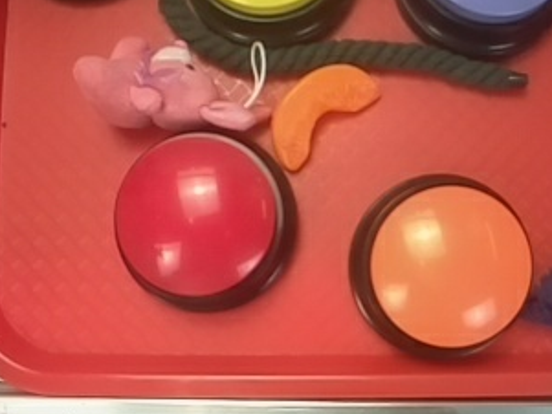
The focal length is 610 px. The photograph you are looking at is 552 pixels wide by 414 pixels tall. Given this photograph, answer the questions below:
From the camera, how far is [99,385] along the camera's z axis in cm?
28.4

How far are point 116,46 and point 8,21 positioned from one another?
59 mm

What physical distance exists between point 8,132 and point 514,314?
0.26m

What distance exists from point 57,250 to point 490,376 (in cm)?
21.6

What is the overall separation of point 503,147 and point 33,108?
9.22 inches

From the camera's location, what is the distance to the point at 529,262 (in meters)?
0.26

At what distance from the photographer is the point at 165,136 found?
308 millimetres

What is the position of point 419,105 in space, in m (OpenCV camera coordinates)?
(0.070, -0.051, 0.298)

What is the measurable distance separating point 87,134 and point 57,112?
19 mm

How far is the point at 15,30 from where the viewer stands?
321 millimetres

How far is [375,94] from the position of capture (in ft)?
0.97

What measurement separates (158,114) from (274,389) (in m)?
0.14

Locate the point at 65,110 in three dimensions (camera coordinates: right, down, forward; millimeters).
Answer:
(-105, -48, 313)

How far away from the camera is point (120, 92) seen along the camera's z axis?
276 millimetres

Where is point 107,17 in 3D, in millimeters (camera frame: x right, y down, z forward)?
(-85, -96, 318)

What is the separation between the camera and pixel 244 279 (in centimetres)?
27.2

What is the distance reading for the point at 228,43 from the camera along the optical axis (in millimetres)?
303

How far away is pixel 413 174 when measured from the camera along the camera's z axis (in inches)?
11.57
